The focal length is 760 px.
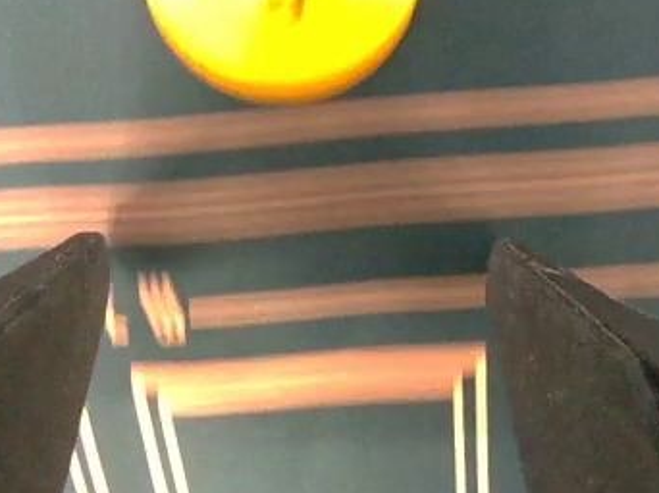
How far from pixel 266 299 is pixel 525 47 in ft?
0.241

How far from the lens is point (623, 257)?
156 mm

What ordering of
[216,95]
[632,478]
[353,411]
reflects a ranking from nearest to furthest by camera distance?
1. [632,478]
2. [216,95]
3. [353,411]

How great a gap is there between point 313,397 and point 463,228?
0.052m

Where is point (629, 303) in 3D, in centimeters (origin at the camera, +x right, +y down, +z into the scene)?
(6.2, 1.2, 16.1)

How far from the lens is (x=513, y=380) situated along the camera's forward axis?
135mm

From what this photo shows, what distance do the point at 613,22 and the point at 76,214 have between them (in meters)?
0.111

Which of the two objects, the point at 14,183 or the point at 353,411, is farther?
the point at 353,411

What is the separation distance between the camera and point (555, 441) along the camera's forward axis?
0.114 meters

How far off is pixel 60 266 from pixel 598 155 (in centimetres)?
10.0

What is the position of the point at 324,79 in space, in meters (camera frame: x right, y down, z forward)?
(-0.001, -0.029, 0.132)

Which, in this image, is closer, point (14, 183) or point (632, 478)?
point (632, 478)

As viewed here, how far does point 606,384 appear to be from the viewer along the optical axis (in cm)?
9.5

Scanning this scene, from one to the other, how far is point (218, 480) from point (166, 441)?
1.6cm

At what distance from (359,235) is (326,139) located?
0.022 m

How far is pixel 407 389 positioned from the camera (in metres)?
0.173

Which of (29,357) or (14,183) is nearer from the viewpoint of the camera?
(29,357)

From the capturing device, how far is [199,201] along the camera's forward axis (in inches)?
6.02

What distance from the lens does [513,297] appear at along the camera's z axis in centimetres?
13.3

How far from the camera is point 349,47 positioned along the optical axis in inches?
5.06

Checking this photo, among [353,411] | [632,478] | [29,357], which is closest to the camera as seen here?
[632,478]

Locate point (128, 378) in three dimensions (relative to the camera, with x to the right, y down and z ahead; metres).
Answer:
(-0.045, 0.029, 0.174)

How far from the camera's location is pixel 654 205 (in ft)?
0.495
